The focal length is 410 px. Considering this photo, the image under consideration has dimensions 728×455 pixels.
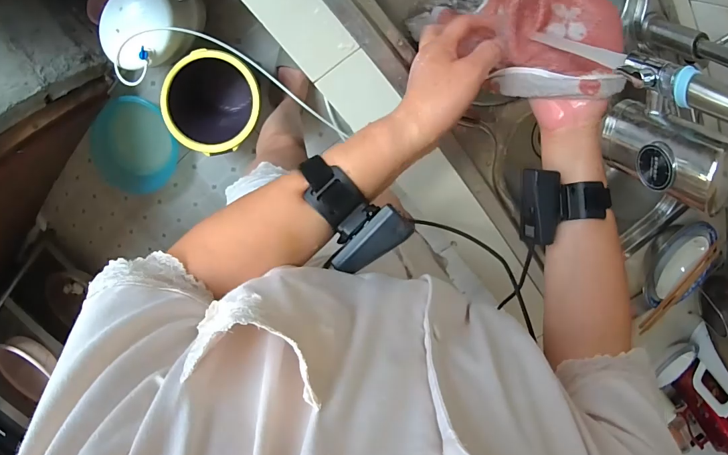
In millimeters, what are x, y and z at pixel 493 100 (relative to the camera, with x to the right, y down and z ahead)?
(161, -159, 482)

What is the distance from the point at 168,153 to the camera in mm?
1170

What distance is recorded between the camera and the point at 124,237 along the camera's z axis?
1.402 m

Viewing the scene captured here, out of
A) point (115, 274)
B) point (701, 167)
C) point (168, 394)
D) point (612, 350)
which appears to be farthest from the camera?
point (612, 350)

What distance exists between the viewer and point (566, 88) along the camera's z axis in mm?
341

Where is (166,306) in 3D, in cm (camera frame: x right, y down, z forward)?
(-12.4, 5.1, 23.3)

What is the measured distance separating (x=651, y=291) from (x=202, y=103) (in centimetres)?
127.4

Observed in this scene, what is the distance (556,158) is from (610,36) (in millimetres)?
146

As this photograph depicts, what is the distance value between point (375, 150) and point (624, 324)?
28.2 centimetres

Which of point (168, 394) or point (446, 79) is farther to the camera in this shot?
point (446, 79)

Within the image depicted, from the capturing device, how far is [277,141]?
2.472 ft

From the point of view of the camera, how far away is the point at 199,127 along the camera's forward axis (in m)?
1.166

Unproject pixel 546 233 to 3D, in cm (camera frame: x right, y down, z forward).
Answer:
(16.8, 0.7, 35.3)

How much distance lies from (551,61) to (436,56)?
0.408 feet

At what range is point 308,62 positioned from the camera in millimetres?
415

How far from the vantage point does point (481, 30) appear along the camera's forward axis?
36.1 centimetres

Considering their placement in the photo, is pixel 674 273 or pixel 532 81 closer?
pixel 532 81

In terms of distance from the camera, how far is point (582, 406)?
251 mm

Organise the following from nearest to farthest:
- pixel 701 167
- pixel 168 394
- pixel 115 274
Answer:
pixel 168 394 < pixel 701 167 < pixel 115 274

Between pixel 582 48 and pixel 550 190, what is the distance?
132 mm

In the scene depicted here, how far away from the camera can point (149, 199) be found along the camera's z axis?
131.5cm

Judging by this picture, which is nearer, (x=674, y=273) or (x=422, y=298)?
(x=422, y=298)

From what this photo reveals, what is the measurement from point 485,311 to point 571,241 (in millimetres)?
107
